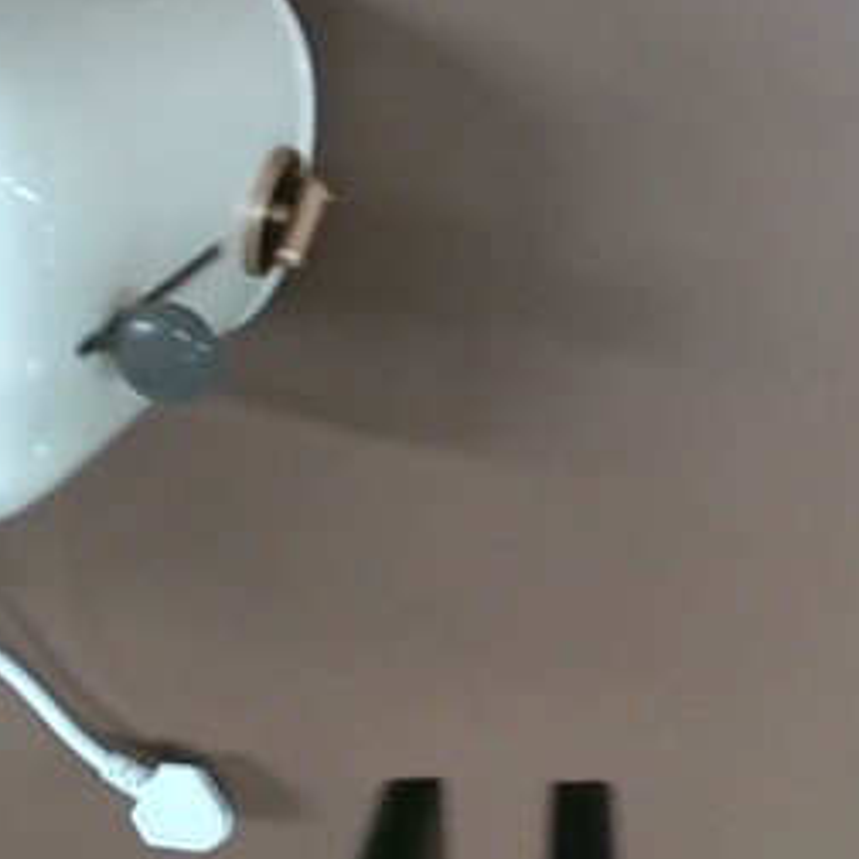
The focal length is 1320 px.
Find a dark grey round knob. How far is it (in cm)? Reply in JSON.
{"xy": [168, 349], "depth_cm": 29.5}
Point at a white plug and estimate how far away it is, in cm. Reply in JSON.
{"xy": [182, 812], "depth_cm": 51.8}
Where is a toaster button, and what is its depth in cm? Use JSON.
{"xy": [288, 209], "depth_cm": 38.4}
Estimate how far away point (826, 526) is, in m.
0.446
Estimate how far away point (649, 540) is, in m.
0.458
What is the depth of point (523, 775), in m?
0.509
